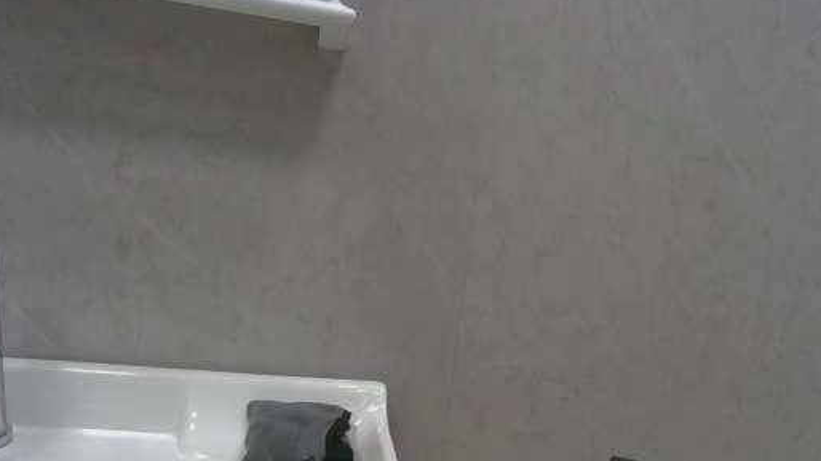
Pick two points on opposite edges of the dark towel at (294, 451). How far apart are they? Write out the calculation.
Physical size ~ 10.0 cm
Opposite edges: (247, 446), (351, 458)
Size in the image = sqrt((351 - 247)**2 + (458 - 446)**2) = 105 px
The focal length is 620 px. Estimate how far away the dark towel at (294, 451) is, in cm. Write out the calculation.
Depth = focal length * physical size / size in the image = 620 * 10.0 / 105 = 59.0 cm
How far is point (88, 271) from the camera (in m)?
0.660
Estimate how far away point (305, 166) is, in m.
0.678
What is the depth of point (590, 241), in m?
0.758
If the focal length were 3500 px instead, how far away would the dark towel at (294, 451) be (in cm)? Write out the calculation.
Depth = focal length * physical size / size in the image = 3500 * 10.0 / 105 = 333.3 cm
